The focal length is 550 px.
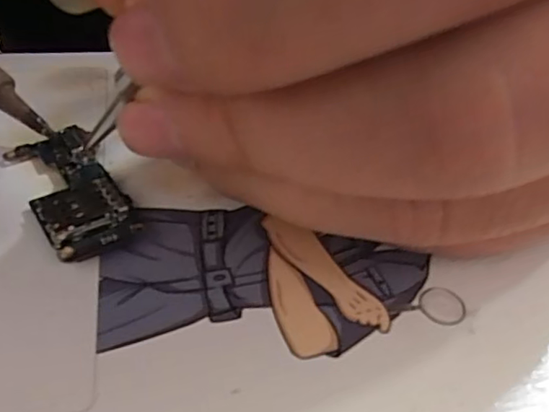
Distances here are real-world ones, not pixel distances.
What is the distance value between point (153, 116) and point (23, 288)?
0.122 ft

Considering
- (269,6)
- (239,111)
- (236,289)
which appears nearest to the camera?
(269,6)

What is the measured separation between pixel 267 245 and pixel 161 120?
0.102ft

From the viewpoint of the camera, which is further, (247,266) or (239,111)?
(247,266)

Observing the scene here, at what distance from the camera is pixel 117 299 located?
9.2cm

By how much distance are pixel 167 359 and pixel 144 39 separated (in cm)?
4.7

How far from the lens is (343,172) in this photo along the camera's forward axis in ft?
0.216

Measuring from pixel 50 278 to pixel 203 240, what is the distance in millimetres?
27

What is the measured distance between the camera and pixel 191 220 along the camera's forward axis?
10.5 centimetres

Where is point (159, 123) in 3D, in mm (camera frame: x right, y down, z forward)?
(-18, -13, 85)

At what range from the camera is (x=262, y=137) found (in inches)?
2.76

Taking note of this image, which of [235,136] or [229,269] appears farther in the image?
[229,269]

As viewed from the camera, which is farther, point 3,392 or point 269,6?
point 3,392

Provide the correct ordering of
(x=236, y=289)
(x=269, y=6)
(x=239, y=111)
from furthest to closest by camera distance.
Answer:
(x=236, y=289)
(x=239, y=111)
(x=269, y=6)

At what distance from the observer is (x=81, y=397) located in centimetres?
7.9

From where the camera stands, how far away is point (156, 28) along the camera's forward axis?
0.062 m

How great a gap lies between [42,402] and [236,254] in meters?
0.039

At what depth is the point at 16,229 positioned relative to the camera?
0.102 m

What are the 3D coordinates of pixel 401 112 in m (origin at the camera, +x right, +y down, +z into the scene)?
(0.013, -0.010, 0.056)

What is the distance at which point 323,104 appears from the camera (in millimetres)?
61

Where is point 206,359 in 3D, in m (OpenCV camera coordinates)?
(-0.010, 0.024, 0.084)

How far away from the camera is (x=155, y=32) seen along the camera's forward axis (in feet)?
0.204
